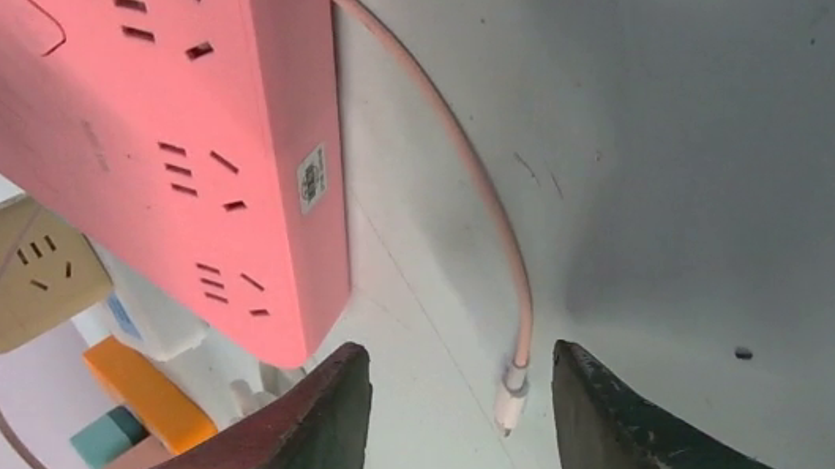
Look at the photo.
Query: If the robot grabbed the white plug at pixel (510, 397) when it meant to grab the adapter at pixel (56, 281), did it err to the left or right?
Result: right
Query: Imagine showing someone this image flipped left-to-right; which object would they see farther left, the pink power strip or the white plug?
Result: the white plug
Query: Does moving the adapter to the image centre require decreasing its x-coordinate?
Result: no
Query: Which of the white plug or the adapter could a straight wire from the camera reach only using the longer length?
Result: the adapter
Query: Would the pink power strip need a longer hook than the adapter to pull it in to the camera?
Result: no
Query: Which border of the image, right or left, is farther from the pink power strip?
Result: right
